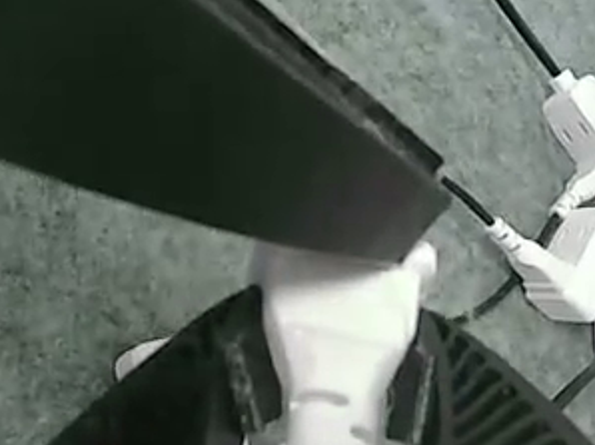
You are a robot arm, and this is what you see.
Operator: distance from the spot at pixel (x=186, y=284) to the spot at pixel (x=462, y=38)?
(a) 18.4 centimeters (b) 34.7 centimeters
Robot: (a)
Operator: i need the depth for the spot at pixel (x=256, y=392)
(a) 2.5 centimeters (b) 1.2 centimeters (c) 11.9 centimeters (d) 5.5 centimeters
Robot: (c)
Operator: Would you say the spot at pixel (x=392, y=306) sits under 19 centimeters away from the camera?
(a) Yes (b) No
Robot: (a)
